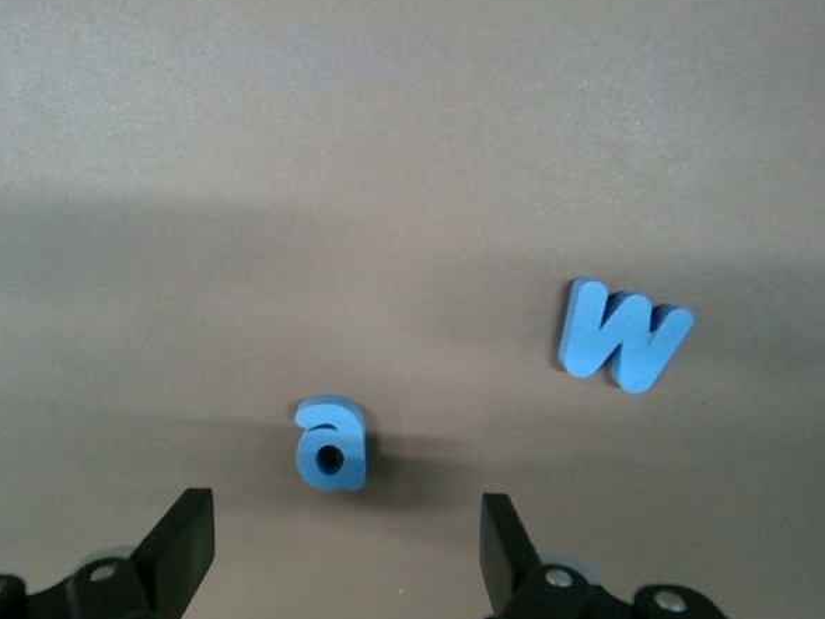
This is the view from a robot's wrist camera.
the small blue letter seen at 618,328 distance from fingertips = 106 mm
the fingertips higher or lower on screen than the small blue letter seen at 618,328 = lower
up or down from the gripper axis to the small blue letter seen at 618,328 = up
